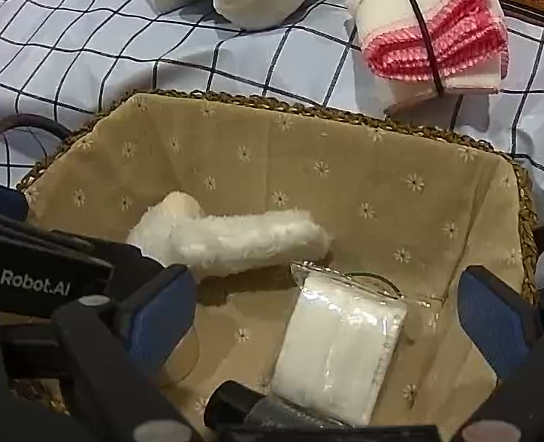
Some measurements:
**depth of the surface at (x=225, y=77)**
31.7 cm

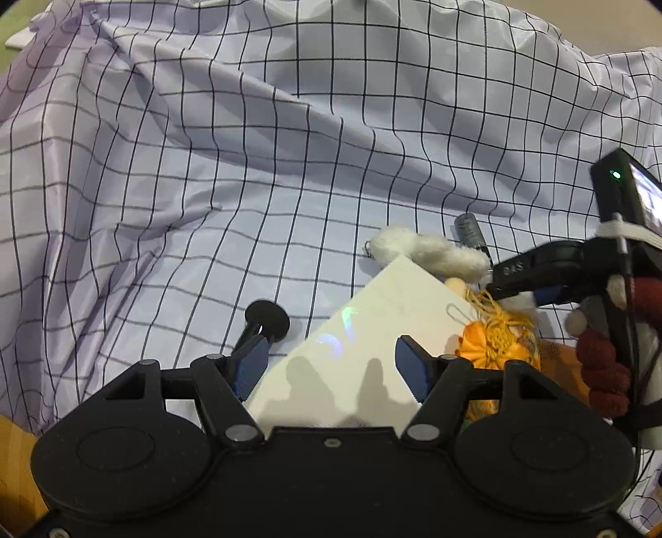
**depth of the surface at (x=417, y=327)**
19.9 cm

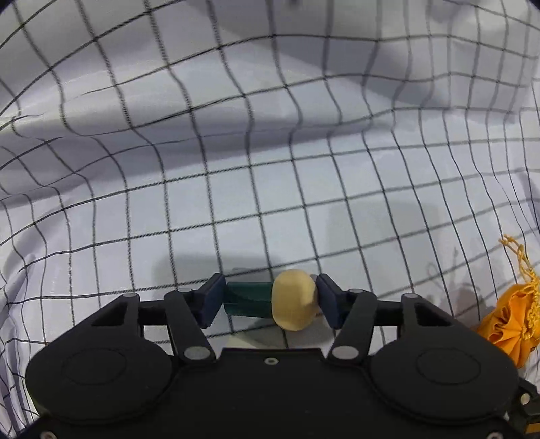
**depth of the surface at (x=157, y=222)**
15.9 cm

